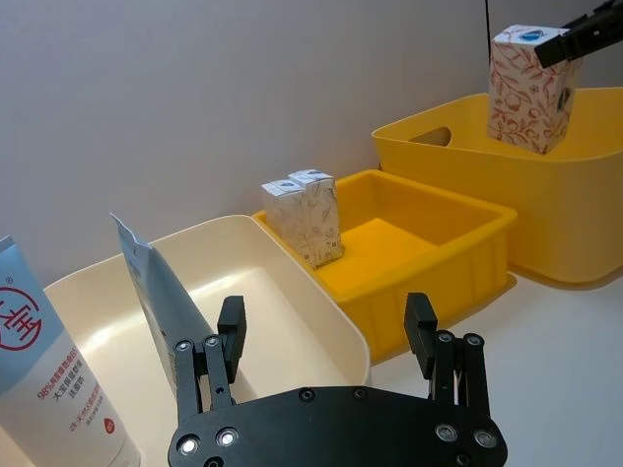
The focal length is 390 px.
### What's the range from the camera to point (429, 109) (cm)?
around 54.1 centimeters

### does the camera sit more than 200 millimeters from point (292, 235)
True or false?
true

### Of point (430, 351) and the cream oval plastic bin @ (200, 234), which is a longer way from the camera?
the cream oval plastic bin @ (200, 234)

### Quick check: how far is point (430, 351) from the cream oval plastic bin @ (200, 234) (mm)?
around 364 millimeters

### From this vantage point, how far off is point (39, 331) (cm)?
around 23.0 centimeters

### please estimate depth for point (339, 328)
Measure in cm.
around 25.3 centimeters

